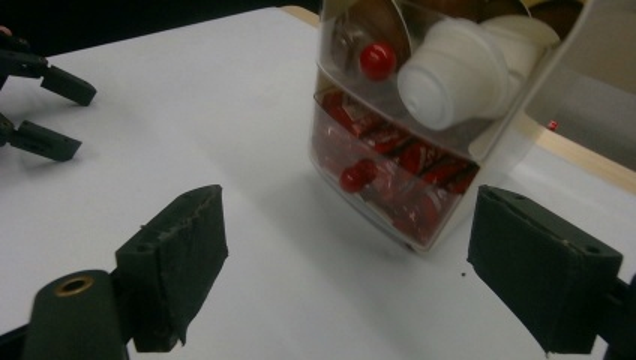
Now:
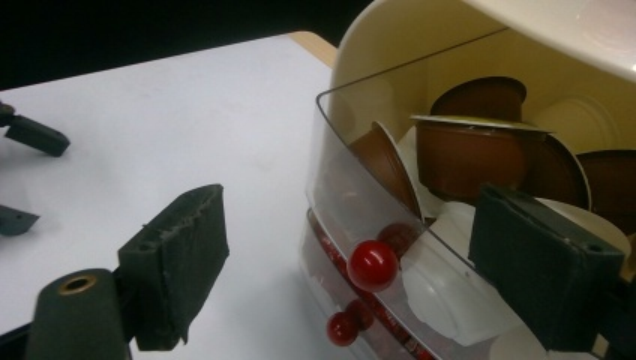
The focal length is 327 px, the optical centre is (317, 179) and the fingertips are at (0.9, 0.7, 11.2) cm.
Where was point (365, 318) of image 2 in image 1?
[370, 174]
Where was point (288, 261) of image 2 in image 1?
[299, 168]
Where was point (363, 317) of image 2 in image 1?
[369, 174]
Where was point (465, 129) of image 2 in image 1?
out of view
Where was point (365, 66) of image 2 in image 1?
out of view
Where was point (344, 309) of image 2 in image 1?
[353, 165]
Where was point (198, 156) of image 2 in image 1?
[209, 101]
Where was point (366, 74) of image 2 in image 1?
out of view
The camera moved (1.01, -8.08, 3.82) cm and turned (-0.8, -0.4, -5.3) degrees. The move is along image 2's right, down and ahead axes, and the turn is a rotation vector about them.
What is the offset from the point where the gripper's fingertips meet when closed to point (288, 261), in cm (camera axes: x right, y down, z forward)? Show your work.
Match in image 1: (299, 168)
Lens distortion: small
With the camera's turn undone = (299, 168) rotated by (0.8, 0.4, 5.3) degrees = (303, 162)
Disparity in y = 162 - 261 = -99 px
Pixels from centre = 162 - 179 = -17 px
Depth = (focal length · move down - pixels from centre · move ahead) / disparity = (327 · (-8.08) - (-17) · 3.82) / (-99) = (-2642.16 - (-64.94)) / (-99) = -2577.22 / (-99) = 26.0 cm
Right of the camera = (x - centre x) · depth / focal length = (288 - 317) · 26.0 / 327 = -2.3 cm
Down from the camera = (y - centre y) · depth / focal length = (261 - 179) · 26.0 / 327 = 6.5 cm
From the fingertips = (right, down, depth) - fingertips = (-2.3, 6.5, 26.0) - (0.9, 0.7, 11.2) = (-3.2, 5.8, 14.8) cm
Is that point where the fingertips would close? no
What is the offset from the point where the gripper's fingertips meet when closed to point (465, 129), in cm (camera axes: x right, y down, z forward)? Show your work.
Match in image 1: out of view, so can't triangulate
Depth by eye ≈ 15.0 cm
Right of the camera = (x - centre x) · depth / focal length = (465 - 317) · 15.0 / 327 = 6.8 cm
Down from the camera = (y - centre y) · depth / focal length = (129 - 179) · 15.0 / 327 = -2.3 cm
From the fingertips = (right, down, depth) - fingertips = (6.8, -2.3, 15.0) - (0.9, 0.7, 11.2) = (5.9, -3.0, 3.8) cm
Is that point where the fingertips would close? no
